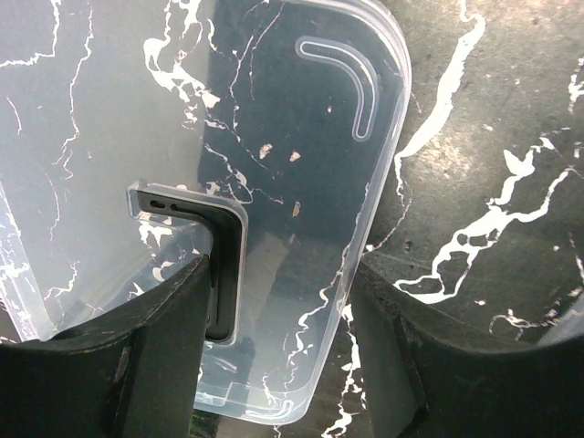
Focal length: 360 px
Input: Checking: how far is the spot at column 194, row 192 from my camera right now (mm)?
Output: It's about 155mm away.
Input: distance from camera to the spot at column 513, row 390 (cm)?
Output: 4.5cm, roughly.
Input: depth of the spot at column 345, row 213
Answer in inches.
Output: The spot at column 345, row 213 sits about 5.9in away.
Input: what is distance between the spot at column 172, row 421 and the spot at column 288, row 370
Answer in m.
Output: I'd say 0.135m.
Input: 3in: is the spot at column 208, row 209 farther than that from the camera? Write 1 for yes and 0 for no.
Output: 1
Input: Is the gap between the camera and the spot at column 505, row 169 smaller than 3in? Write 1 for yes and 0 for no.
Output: 0
